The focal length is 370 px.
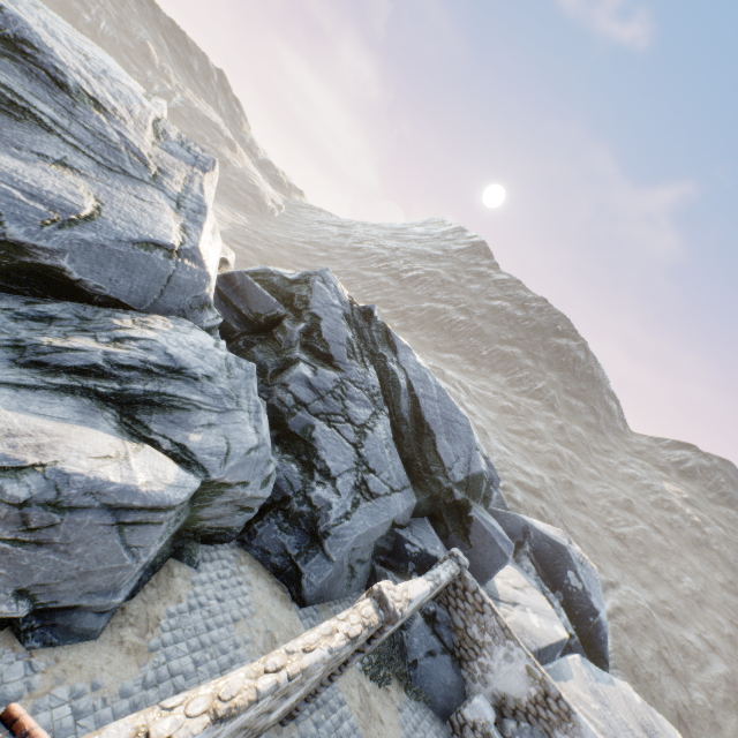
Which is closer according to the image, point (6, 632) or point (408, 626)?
point (6, 632)

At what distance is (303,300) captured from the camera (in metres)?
15.7

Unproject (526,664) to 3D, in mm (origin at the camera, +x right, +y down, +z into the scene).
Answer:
(4619, 8679, 10828)

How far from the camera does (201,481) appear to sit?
280 inches

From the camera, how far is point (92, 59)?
1193 cm

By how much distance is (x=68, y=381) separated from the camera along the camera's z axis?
6926mm

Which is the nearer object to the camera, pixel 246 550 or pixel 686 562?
pixel 246 550

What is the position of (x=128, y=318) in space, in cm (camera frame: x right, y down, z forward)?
(-590, -123, 906)

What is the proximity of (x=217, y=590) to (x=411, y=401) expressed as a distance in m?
9.92

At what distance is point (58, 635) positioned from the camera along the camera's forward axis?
5.64m

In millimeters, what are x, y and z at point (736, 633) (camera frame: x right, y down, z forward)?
(45225, 32587, 45438)

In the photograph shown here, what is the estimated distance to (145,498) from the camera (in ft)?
19.9

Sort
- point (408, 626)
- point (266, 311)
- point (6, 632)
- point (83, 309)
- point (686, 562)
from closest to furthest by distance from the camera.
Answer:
1. point (6, 632)
2. point (83, 309)
3. point (408, 626)
4. point (266, 311)
5. point (686, 562)

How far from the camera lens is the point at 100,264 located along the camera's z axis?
8.44 meters

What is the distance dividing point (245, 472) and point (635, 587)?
50.9 metres

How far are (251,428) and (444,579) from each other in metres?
7.01

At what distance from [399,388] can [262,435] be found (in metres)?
7.71

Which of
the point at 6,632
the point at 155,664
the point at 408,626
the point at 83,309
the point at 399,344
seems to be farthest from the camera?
the point at 399,344

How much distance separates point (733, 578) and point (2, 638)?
286ft

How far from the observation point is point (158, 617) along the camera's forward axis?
7.02 meters

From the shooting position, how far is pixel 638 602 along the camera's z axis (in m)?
36.8

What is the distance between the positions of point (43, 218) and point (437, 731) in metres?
15.7

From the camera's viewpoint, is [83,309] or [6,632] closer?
[6,632]
